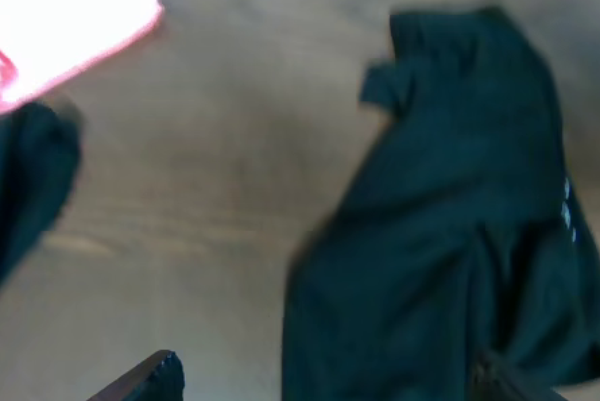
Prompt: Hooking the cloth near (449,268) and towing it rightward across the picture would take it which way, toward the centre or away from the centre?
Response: away from the centre

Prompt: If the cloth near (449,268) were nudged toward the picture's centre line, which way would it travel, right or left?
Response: left

